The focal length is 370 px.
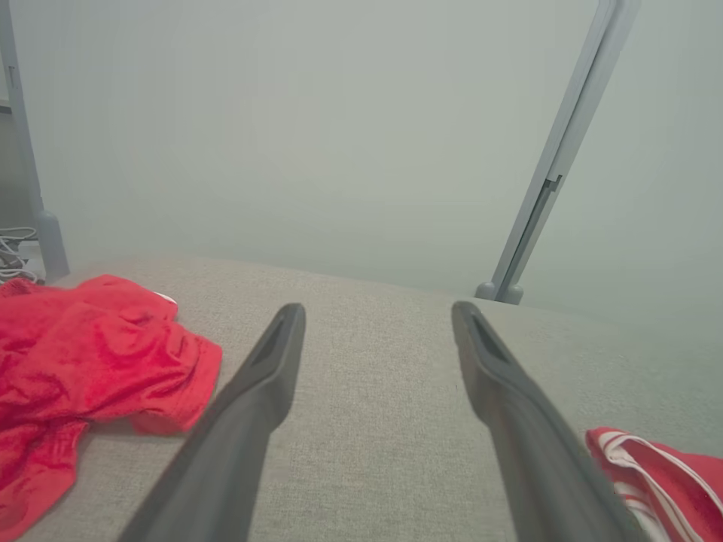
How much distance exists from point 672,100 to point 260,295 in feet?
2.737

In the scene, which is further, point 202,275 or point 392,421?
point 202,275

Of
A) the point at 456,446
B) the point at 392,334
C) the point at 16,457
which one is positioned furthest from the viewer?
the point at 392,334

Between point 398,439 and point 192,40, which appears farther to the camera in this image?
point 192,40

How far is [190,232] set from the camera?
0.786 m

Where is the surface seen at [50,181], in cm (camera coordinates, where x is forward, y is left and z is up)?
(73.9, 60.5, 17.4)

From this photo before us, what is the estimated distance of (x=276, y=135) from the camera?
70.4 centimetres

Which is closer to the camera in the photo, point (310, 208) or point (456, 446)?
point (456, 446)

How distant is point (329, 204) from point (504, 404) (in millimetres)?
716

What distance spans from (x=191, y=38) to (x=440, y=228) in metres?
0.563

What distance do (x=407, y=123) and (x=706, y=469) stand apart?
0.645 m

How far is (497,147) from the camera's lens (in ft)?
2.341

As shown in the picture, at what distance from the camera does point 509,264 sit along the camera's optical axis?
838 millimetres

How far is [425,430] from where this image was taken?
0.261m

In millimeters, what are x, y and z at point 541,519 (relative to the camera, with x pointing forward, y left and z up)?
(52, -28, -38)

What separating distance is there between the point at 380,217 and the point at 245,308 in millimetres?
457

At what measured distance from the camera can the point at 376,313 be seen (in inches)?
15.86

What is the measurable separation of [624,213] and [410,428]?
30.84 inches

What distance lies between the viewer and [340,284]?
0.463m

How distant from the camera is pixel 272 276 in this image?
45.0 cm

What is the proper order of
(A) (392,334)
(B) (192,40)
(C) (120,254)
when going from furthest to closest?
(C) (120,254)
(B) (192,40)
(A) (392,334)

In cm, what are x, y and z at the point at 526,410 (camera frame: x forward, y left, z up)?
(6.6, -3.1, -2.6)

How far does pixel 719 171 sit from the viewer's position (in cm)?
72.0
